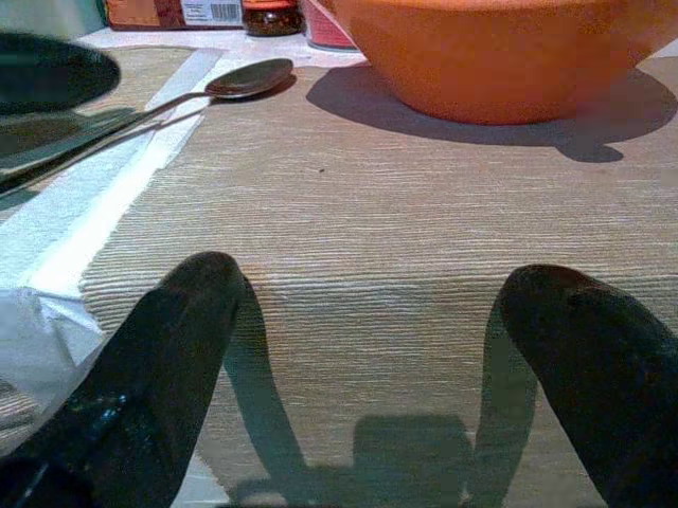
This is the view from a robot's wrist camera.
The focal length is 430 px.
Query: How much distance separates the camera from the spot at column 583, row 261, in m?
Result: 0.112 m
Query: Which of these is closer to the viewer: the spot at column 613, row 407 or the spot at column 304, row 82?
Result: The spot at column 613, row 407
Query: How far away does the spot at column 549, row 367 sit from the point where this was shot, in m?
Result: 0.086 m
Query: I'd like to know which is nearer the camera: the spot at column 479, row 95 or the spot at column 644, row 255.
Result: The spot at column 644, row 255
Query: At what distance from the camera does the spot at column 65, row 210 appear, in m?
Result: 0.145 m
